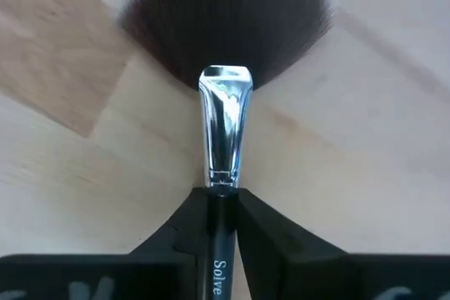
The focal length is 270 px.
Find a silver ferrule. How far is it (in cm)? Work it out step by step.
Pixel: (226, 84)
Edge pixels: (225, 66), (225, 186)
Apparent span = 186 − 66 = 120 px
Actual span ≈ 4.2 cm
Depth = focal length × actual span ÷ apparent span = 270 × 4.2 ÷ 120 = 9.4 cm
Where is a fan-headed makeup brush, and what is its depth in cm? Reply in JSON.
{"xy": [233, 41], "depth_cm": 9.4}
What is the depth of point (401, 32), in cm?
9.8
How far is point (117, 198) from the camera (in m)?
0.102
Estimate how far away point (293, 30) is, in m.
0.095
